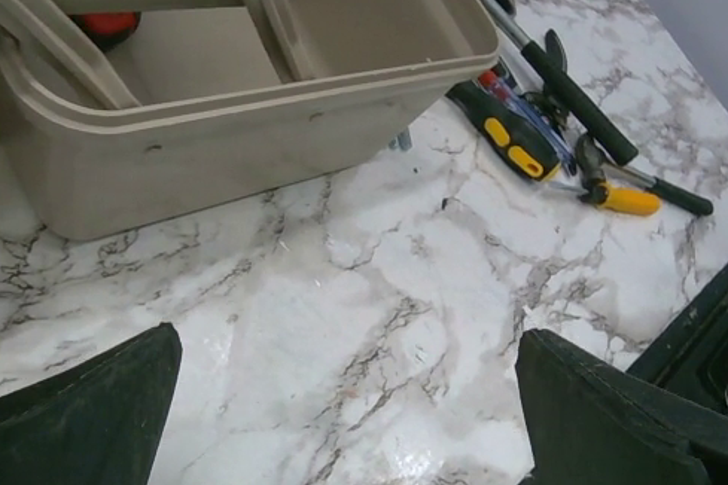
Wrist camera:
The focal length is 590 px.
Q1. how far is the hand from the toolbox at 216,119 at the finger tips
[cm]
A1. 8.9

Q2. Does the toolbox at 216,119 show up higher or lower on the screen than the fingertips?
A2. higher

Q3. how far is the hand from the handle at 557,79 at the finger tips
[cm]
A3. 39.7

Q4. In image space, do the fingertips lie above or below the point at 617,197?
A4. below

